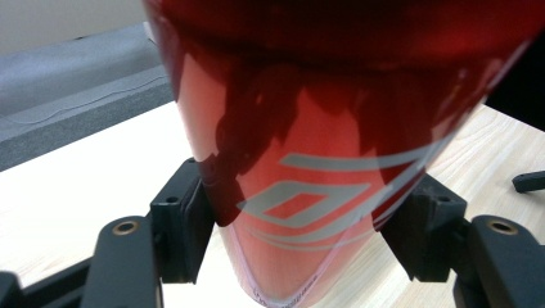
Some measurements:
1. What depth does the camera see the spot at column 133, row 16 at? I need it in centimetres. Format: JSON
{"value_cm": 138.7}
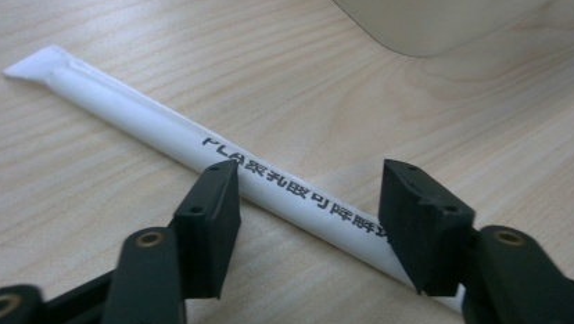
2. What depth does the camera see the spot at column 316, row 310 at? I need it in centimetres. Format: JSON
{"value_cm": 9.9}
